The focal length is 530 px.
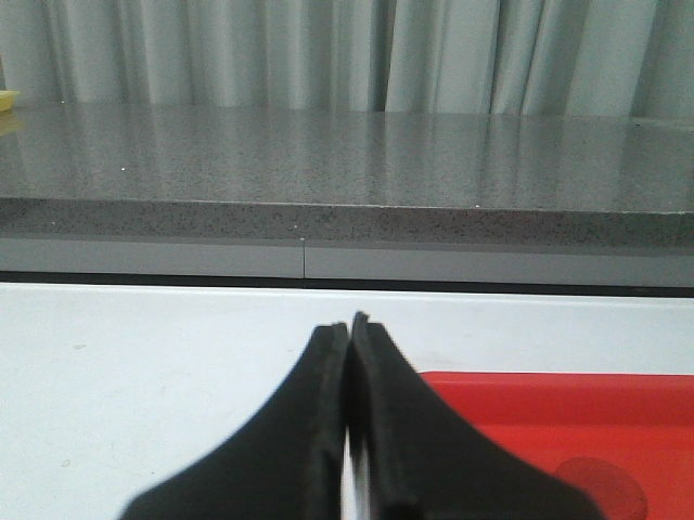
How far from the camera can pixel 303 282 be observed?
0.58m

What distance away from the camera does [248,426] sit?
0.257 ft

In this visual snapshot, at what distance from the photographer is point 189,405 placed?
0.40 m

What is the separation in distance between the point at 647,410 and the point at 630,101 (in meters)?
0.95

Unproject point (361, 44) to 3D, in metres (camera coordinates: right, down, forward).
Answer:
(0.028, -0.397, 1.109)

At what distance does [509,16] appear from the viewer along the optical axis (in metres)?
1.09

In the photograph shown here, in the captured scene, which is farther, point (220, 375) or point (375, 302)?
point (375, 302)

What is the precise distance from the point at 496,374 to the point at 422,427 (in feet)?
1.09

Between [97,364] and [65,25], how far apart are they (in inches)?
35.01

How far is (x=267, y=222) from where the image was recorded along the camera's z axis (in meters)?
0.54

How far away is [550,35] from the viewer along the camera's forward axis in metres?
1.08

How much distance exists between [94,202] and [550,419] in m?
0.46

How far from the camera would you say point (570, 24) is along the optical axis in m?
1.10

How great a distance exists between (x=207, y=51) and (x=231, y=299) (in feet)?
2.38

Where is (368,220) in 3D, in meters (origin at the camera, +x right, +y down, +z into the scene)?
(0.021, -0.016, 0.539)

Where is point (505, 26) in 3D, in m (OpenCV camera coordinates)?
(0.325, -0.432, 1.103)

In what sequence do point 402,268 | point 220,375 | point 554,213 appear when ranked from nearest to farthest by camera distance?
point 220,375 < point 554,213 < point 402,268

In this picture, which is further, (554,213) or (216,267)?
(216,267)

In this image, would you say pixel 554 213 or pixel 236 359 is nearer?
pixel 236 359

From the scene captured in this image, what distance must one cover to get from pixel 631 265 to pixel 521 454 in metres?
0.30

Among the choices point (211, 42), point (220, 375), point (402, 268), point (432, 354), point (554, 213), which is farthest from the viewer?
point (211, 42)

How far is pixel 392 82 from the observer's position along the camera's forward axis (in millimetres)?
1136

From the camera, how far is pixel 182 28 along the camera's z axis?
108.7 cm
